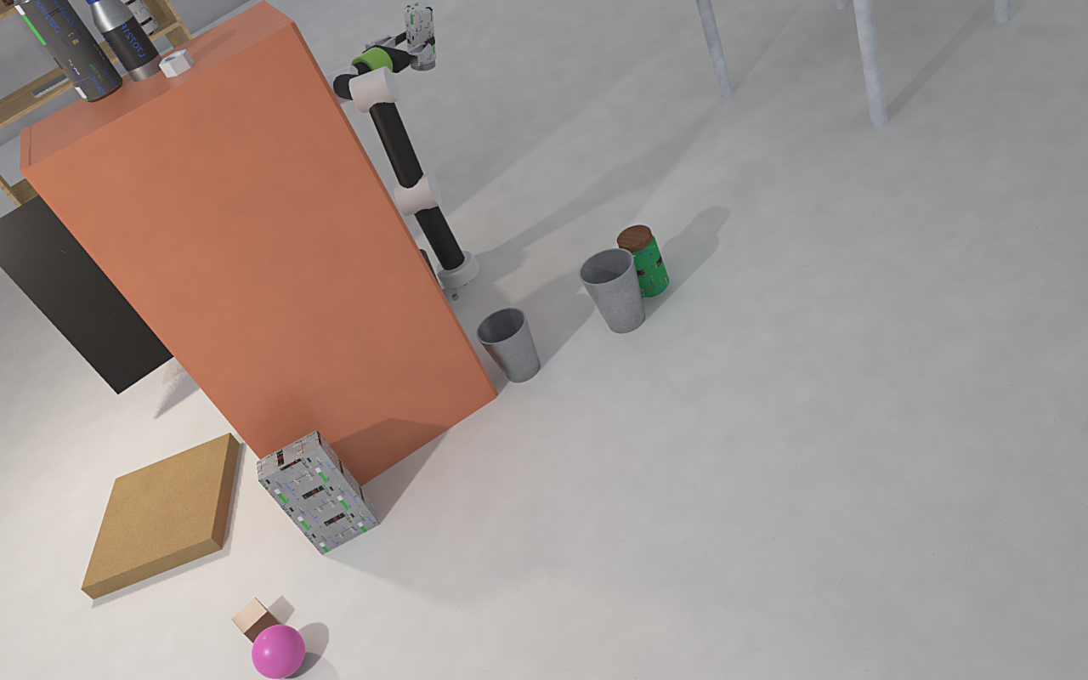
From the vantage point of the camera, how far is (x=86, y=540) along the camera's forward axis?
1.546 metres

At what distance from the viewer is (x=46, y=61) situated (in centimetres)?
382.8

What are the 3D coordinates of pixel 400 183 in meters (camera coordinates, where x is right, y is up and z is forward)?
(-0.256, 0.280, 1.609)

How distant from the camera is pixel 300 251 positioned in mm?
1183

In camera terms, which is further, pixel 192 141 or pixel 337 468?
pixel 337 468

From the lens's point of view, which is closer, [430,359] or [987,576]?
[987,576]

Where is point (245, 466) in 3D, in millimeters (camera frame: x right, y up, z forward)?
(-512, -216, 1542)

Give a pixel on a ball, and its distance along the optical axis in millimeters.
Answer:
[278,651], 1133 millimeters

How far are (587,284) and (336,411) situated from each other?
16.62 inches

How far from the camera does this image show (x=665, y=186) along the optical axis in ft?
5.665

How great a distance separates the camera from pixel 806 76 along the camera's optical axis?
185.0cm

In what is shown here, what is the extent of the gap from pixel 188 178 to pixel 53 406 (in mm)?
1124

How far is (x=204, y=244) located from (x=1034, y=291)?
108.6cm

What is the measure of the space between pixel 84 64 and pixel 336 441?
59.9 cm

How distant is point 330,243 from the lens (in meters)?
1.197

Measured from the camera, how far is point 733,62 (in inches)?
79.07

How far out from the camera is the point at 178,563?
55.29 inches

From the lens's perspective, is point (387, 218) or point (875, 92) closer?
point (387, 218)
